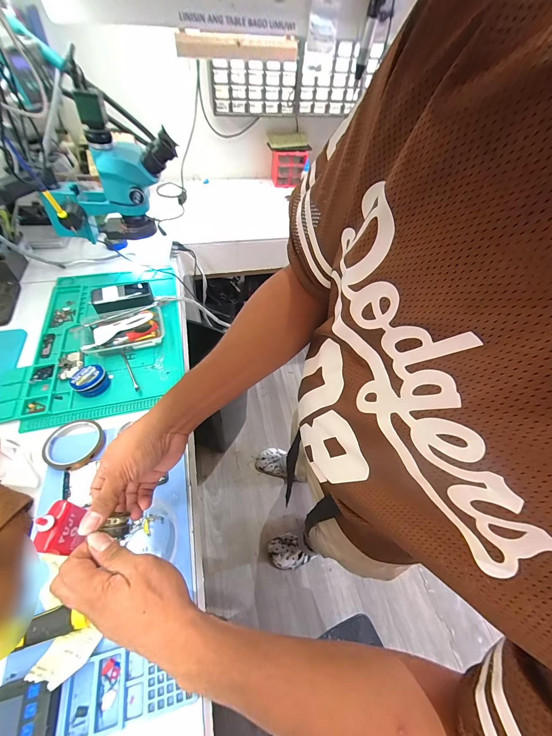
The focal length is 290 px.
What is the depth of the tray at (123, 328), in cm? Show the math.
Edges: (79, 343), (163, 323)
Real size ≈ 18.9 cm
Size in the image = √((163 - 79)² + (343 - 323)²) = 86 px
Depth = focal length · real size / size in the image = 290 · 18.9 / 86 = 63.7 cm
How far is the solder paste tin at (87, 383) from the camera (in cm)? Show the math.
Edges: (73, 390), (104, 369)
Real size ≈ 7.2 cm
Size in the image = √((104 - 73)² + (390 - 369)²) = 37 px
Depth = focal length · real size / size in the image = 290 · 7.2 / 37 = 56.4 cm
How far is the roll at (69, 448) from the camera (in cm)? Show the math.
Edges: (43, 445), (104, 445)
Real size ≈ 10.5 cm
Size in the image = 104 - 43 = 61 px
Depth = focal length · real size / size in the image = 290 · 10.5 / 61 = 49.9 cm
